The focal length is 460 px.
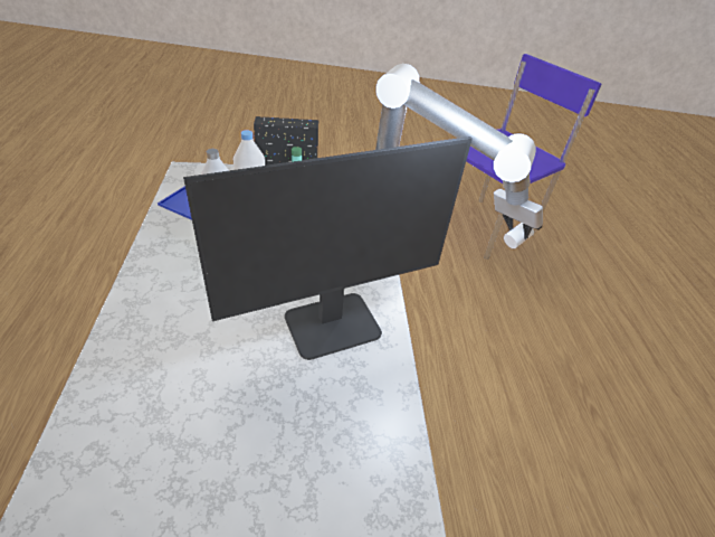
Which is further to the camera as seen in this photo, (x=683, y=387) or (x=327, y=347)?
(x=683, y=387)

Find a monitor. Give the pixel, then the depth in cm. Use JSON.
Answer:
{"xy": [323, 234], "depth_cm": 96.4}

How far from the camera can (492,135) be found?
0.974 m

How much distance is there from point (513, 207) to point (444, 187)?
18.3 centimetres

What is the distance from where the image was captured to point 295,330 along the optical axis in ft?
3.786

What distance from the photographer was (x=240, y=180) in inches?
31.62

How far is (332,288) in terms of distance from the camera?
3.565ft

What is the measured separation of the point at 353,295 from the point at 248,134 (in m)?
0.528

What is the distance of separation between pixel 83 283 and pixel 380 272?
1.572 metres

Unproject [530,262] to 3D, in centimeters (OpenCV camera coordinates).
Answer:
(90.3, -3.2, 240.4)

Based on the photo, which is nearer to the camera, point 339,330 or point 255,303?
point 255,303

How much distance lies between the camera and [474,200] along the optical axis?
2798mm

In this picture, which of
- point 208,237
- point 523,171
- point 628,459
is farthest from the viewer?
point 628,459

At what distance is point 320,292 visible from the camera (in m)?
1.080

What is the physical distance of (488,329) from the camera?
2.034 metres

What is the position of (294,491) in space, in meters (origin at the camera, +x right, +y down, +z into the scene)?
(-0.120, 0.425, 0.877)

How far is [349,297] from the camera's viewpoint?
1.255m

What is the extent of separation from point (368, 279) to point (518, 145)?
1.472 ft
